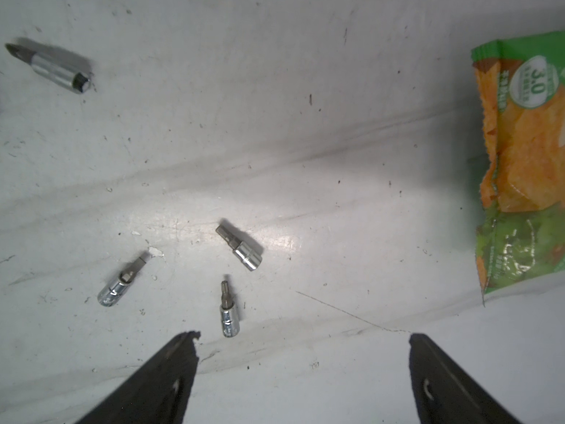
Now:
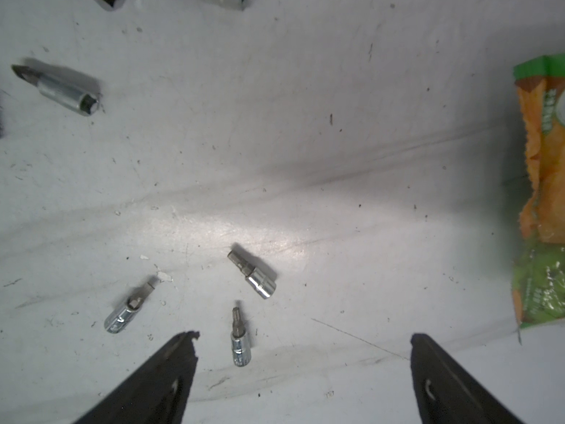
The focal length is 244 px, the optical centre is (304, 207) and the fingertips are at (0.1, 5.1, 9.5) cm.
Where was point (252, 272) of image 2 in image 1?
[239, 245]
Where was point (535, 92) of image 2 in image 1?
[490, 73]
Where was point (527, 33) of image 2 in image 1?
[486, 21]
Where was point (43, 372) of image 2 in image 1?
[37, 349]
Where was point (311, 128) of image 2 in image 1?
[292, 108]
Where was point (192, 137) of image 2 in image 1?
[181, 116]
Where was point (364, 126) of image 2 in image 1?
[341, 106]
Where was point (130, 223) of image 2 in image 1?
[122, 200]
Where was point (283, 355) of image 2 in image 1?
[270, 328]
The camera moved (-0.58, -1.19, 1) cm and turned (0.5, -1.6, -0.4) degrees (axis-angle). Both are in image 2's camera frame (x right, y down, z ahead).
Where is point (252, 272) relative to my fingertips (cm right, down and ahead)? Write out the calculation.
In image 1: (239, 245)
Lens distortion: small, but non-square pixels can throw off triangulation
Estimated depth ≈ 14.0 cm
Right of the camera ≈ -3.0 cm
Down from the camera ≈ 3.4 cm
From the fingertips = (right, down, depth) - fingertips = (-3.0, 3.4, 14.0) - (0.1, 5.1, 9.5) = (-3.1, -1.7, 4.5) cm
If I closed now, would that point be between the fingertips? no
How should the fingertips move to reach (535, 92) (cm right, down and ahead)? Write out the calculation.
In image 1: (490, 73)
Lens distortion: small
Corrected for the turn = (490, 73) rotated by (-0.5, 1.6, 0.4) degrees = (501, 74)
Shift in x = 501 - 535 = -34 px
Pixels from centre = 501 - 304 = 197 px
Depth = (focal length × move right - pixels from centre × move ahead) / shift = (244 × (-0.58) - 197 × 1) / (-34) = (-141.52 - 197) / (-34) = -338.52 / (-34) = 10.0 cm
Right of the camera ≈ 9.5 cm
Down from the camera ≈ -4.4 cm
From the fingertips = (right, down, depth) - fingertips = (9.5, -4.4, 10.0) - (0.1, 5.1, 9.5) = (9.4, -9.5, 0.5) cm
If I closed now, would that point be between the fingertips? no
